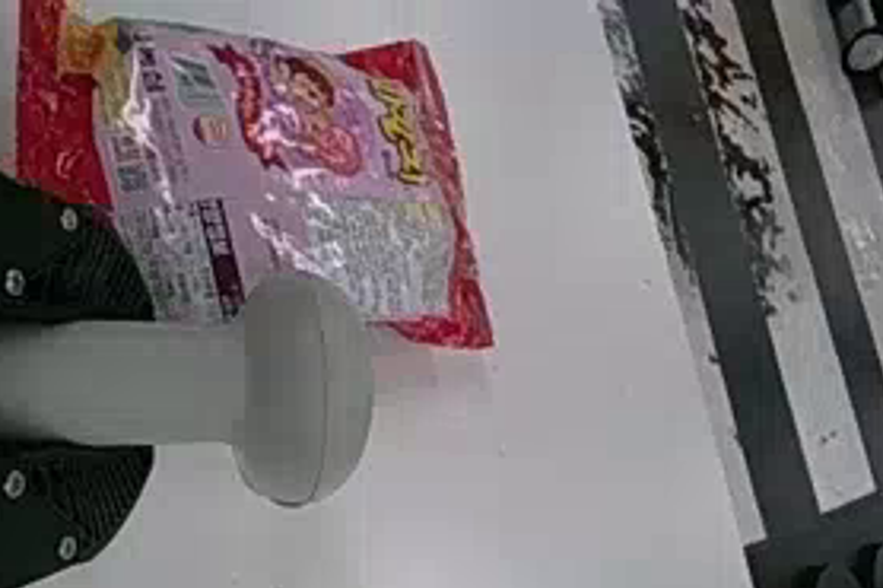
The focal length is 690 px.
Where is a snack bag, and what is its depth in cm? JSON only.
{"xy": [258, 150], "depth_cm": 28.8}
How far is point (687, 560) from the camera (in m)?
0.483
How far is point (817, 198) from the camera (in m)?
2.538
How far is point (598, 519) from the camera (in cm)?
44.3
